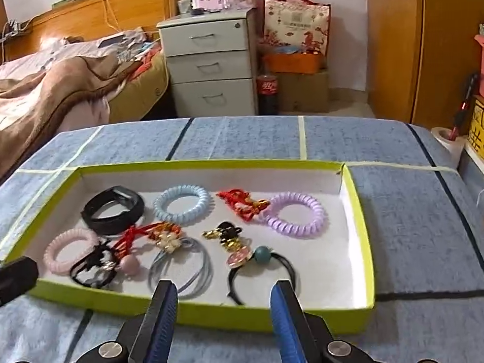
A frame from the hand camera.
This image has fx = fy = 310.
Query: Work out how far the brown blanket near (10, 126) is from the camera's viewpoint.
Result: Relative to the camera, the brown blanket near (10, 126) sits at a depth of 78.9 cm.
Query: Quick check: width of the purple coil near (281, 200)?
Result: The true width of the purple coil near (281, 200) is 5.1 cm.
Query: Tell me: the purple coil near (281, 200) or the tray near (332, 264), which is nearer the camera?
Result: The purple coil near (281, 200) and the tray near (332, 264) differ in depth, and the closer of them is the tray.
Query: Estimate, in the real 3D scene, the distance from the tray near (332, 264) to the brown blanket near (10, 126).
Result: A string stretched from the tray near (332, 264) to the brown blanket near (10, 126) would measure 98.4 cm.
